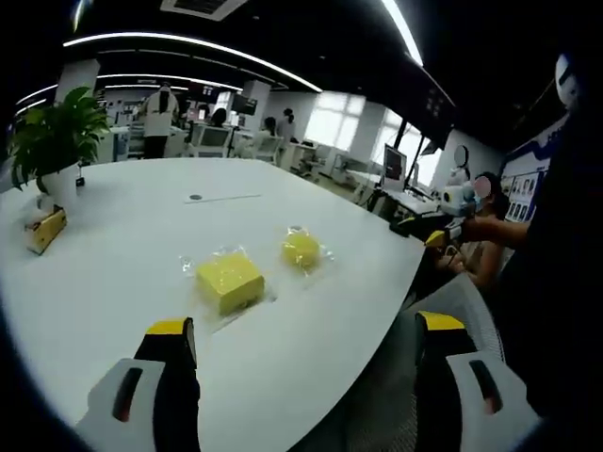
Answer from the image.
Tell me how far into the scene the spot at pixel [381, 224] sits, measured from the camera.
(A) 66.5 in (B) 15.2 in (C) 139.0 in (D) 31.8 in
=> D
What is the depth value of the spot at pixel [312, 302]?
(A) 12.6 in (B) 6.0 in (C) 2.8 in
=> A
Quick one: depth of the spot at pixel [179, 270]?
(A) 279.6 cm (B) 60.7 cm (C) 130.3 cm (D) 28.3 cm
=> D
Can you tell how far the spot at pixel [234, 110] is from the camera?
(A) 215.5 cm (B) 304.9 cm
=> B
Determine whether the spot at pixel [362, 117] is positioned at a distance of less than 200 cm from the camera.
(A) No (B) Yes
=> A
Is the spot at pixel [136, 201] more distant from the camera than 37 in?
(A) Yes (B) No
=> B
